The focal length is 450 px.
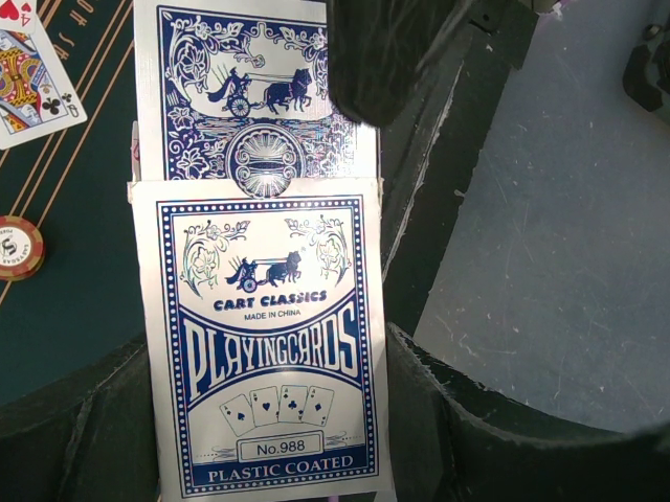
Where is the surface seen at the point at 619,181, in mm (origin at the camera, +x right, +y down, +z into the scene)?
(301, -74, 498)

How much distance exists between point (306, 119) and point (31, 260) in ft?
0.83

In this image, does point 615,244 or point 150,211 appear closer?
point 150,211

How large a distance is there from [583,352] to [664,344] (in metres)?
0.11

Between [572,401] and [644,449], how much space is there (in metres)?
0.49

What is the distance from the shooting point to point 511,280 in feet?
1.45

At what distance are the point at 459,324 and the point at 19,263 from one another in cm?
35.4

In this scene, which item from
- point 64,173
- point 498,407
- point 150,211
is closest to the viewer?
point 498,407

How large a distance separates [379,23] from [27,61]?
0.34 m

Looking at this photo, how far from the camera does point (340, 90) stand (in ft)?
0.25

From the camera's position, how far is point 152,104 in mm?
106

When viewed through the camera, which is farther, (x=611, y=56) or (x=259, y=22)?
(x=611, y=56)

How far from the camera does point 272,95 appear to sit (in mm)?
116

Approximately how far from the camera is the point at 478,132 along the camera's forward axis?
1.438ft

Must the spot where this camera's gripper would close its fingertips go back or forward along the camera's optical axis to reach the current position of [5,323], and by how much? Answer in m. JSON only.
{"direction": "forward", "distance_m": 0.145}

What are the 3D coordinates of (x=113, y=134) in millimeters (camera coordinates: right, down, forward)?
(-166, -87, 324)

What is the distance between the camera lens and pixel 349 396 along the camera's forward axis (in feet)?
0.28

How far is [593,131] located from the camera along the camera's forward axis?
0.49m

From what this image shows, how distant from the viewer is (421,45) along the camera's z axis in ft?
0.25

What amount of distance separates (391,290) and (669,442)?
0.36 meters

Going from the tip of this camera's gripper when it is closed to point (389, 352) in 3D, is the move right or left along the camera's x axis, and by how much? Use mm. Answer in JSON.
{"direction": "right", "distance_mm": 34}

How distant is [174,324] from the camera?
0.11 metres

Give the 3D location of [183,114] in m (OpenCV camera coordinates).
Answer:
(-0.037, -0.034, 0.108)

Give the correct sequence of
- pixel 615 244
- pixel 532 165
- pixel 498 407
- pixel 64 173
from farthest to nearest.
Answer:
pixel 615 244 > pixel 532 165 > pixel 64 173 > pixel 498 407

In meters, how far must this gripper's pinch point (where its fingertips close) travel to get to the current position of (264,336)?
0.03

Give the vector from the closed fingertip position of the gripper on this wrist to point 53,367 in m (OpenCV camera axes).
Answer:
(-0.180, 0.057, 0.155)

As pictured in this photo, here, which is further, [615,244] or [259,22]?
[615,244]
